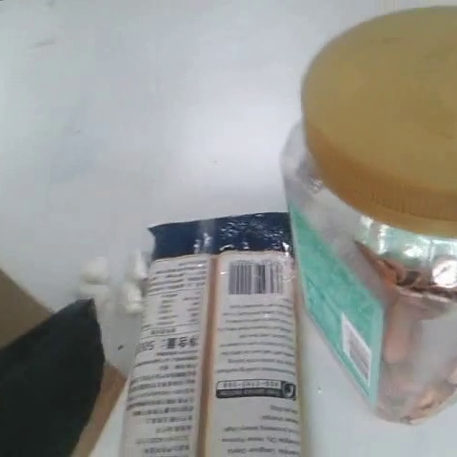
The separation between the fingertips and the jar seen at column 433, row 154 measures 0.060 metres.
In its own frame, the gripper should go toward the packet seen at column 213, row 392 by 0.032 metres to the left and 0.088 metres down.
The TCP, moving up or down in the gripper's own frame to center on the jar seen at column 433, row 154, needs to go 0.041 metres up.
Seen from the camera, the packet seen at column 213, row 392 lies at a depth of 0.223 metres.
